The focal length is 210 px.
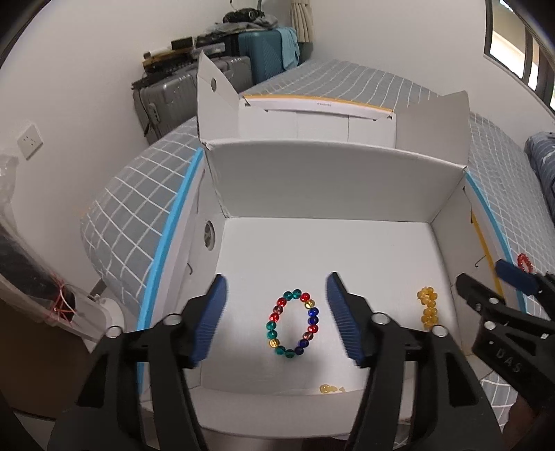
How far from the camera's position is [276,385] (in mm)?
174

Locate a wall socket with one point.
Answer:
(29, 141)

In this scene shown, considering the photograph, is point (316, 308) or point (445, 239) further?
point (445, 239)

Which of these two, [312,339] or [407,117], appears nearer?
[312,339]

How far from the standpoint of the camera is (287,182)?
24.4 centimetres

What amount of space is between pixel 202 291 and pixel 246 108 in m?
0.364

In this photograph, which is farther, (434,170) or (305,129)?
(305,129)

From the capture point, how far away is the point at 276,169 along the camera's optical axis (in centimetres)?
22.8

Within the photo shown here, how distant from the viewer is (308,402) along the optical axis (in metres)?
0.152

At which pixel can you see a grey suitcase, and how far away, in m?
(180,93), 0.529 m

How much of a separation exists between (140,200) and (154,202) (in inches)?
1.33

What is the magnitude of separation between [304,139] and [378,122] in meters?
0.310

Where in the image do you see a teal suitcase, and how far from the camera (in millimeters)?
(267, 52), 715 millimeters

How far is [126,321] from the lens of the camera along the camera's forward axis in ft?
2.293

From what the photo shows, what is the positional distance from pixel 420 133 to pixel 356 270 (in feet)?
0.950

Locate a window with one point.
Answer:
(520,37)

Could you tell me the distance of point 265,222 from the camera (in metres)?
0.292

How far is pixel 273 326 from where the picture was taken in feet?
0.679

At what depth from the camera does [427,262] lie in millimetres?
249

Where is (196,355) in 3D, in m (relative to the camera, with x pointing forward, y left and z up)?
(0.063, 0.029, -0.046)

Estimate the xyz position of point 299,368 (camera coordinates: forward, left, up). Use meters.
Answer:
(0.185, -0.024, -0.145)
